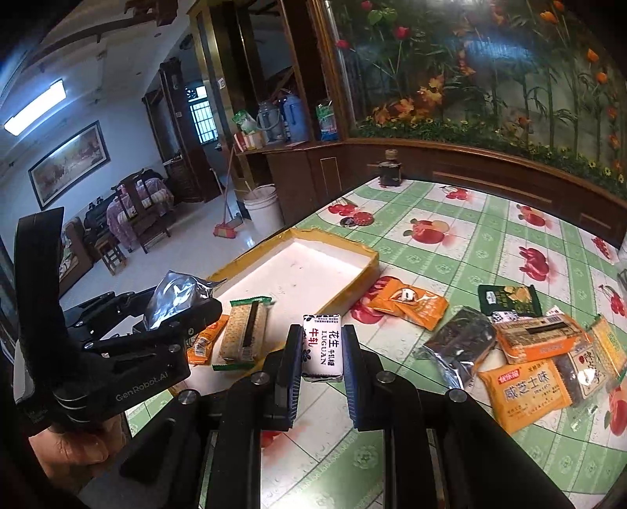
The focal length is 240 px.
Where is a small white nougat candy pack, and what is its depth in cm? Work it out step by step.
Position in the image: (321, 346)
Edge pixels: (322, 314), (322, 381)
Size in pixels = 381 - 314 = 67 px
Real size ≈ 3.2 cm
Depth = focal length * real size / size in pixels = 240 * 3.2 / 67 = 11.5 cm
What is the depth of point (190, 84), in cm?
324.9
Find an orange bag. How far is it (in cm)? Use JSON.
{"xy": [412, 303], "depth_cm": 26.0}
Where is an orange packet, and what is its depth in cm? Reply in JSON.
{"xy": [202, 345], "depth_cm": 27.2}
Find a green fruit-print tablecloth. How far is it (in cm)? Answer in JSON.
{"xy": [450, 243], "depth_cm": 35.6}
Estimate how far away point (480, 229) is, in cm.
37.0
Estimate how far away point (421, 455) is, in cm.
4.0
